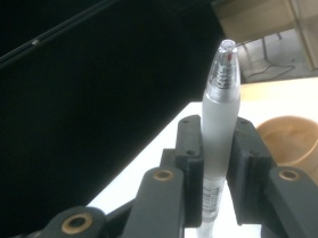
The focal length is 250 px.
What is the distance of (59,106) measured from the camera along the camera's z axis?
1166 millimetres

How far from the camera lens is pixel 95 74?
4.043 ft

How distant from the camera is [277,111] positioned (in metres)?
0.393

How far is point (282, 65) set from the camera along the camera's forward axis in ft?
6.091

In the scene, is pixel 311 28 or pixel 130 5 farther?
pixel 311 28

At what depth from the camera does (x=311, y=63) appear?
61.36 inches

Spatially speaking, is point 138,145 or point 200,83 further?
point 200,83

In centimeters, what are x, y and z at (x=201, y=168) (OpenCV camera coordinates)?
(1.3, 1.5, 7.6)

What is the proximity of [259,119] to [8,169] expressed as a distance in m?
1.051

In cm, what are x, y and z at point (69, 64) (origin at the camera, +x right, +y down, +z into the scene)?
(-39.9, -25.0, 118.8)

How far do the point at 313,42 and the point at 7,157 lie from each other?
183.5cm

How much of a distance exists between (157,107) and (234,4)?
103.1cm

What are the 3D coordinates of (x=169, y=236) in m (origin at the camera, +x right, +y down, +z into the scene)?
(0.002, 0.024, 0.050)

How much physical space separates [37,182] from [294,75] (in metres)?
1.656

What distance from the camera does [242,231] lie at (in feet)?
0.860

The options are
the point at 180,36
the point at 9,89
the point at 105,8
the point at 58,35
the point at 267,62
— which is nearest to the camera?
the point at 9,89

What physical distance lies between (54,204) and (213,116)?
1236 mm

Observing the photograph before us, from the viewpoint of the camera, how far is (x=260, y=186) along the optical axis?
7.3 centimetres

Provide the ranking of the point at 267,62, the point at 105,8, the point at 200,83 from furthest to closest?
the point at 267,62, the point at 200,83, the point at 105,8

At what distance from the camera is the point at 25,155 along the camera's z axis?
111.0cm

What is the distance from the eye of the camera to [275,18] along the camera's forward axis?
161.7 cm

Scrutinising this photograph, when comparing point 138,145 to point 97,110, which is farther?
point 138,145

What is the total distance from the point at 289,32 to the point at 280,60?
0.574m
